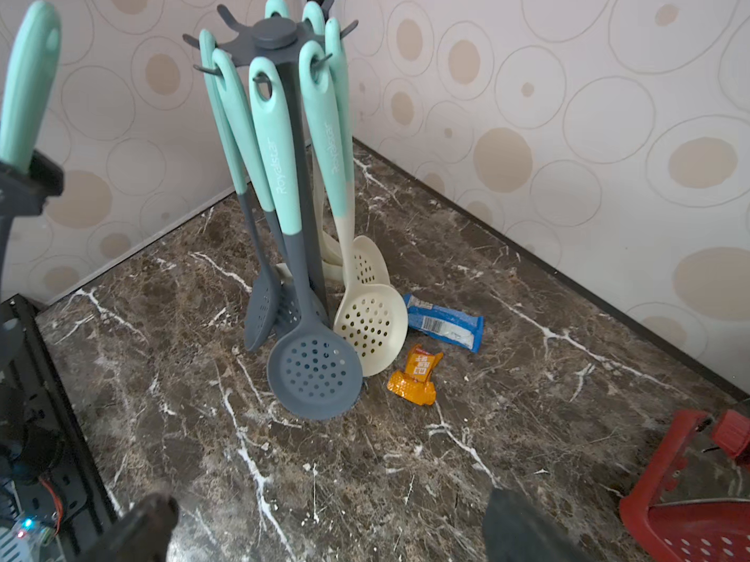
<question>Tool frame: the rack located at (274, 35)'s up/down offset from the tool axis?</question>
<answer>12.7 centimeters up.</answer>
<question>how far ahead along the gripper direction is the rack located at (274, 35)</question>
<answer>Approximately 18.0 centimeters.</answer>
<question>Report the depth value at the orange wrapper located at (417, 376).</question>
<answer>49.9 centimeters or so.</answer>
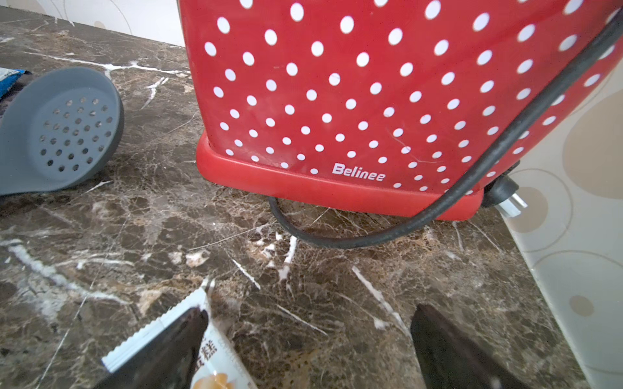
<question>Tool frame: the white snack packet located at (209, 350)'s up/down offset from the tool axis?</question>
<answer>4.3 centimeters down.</answer>
<question>how far ahead along the gripper direction is the white snack packet located at (209, 350)</question>
<answer>Approximately 1.1 centimeters.</answer>
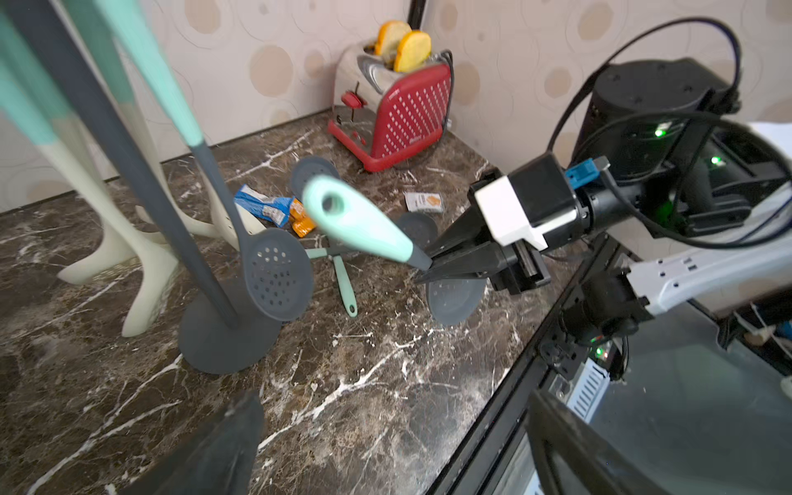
<question>Tool frame: the skimmer's up/down offset from the tool axis?</question>
<answer>4.0 centimeters up.</answer>
<question>how far ahead along the gripper direction is the skimmer</question>
<answer>Approximately 5.0 centimeters.</answer>
